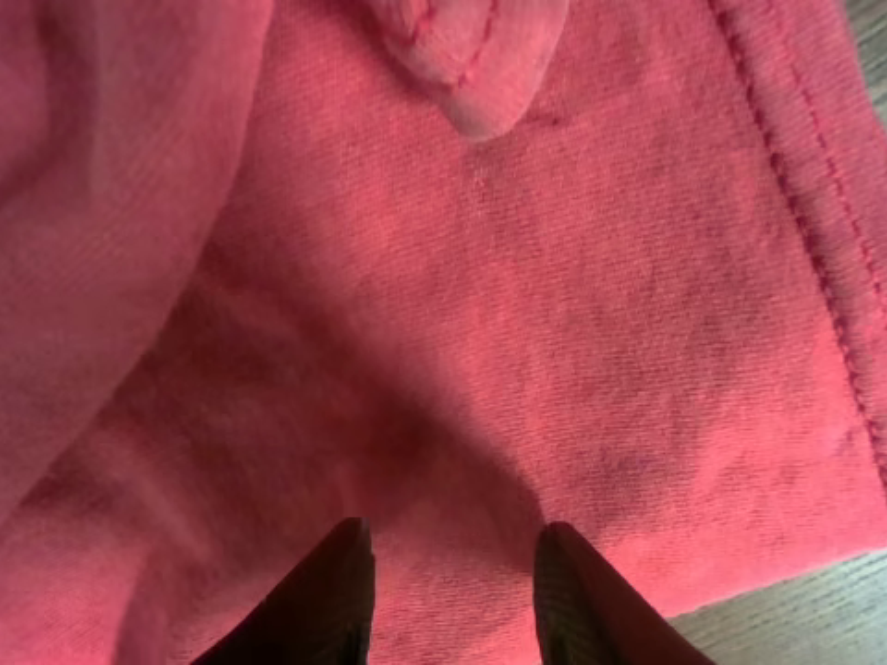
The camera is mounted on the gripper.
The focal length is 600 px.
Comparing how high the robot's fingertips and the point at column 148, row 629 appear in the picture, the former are higher.
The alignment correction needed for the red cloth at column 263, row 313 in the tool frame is 2.8 centimeters to the left and 3.7 centimeters up.
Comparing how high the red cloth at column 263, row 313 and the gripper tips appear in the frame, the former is higher.
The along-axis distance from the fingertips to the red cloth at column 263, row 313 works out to 1.0 centimeters.
